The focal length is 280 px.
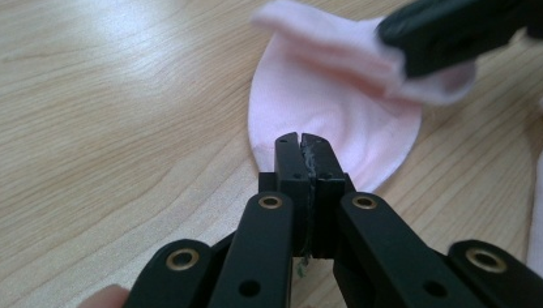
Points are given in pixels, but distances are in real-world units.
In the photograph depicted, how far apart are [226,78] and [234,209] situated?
0.216 ft

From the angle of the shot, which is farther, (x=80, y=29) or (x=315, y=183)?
(x=80, y=29)

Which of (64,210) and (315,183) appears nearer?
(315,183)

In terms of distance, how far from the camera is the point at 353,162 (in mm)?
115

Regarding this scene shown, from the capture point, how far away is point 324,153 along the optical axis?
3.41 inches

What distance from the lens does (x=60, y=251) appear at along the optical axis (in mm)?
92

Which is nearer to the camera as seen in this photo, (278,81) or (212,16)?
(278,81)

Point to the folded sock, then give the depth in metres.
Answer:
[334,115], 0.129 metres

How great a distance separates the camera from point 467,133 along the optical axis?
0.13 m

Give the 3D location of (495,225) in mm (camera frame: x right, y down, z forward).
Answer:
(88, 28, 111)

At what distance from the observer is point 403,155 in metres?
0.12

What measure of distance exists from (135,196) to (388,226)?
87mm

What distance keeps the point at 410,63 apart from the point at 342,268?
0.08 m

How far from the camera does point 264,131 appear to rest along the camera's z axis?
0.12 metres

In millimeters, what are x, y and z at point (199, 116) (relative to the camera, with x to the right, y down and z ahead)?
(-32, -16, 125)

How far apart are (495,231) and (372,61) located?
0.08 metres

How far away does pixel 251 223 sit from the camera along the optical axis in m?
0.06

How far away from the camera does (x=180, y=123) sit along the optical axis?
122mm
